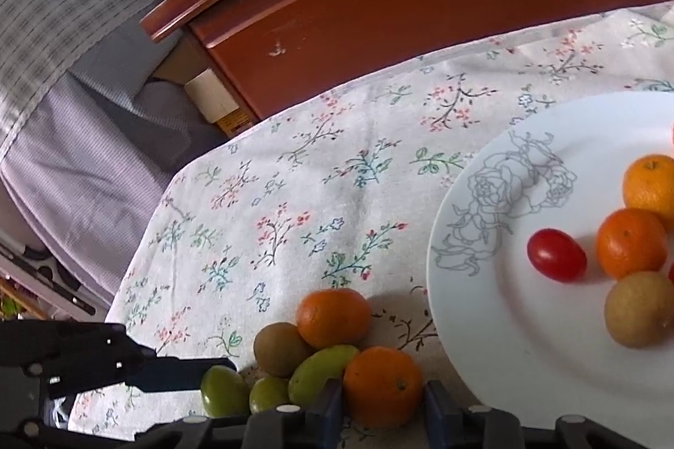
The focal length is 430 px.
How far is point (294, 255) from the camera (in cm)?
26.0
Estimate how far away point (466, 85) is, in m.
0.27
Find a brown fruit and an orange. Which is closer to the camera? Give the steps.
Brown fruit: at (280, 348), depth ≈ 19.3 cm
Orange: at (383, 385), depth ≈ 13.9 cm
Depths: 13.9 < 19.3
Closer: orange
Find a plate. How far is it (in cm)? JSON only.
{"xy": [502, 339], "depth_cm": 16.1}
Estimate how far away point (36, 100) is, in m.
0.39
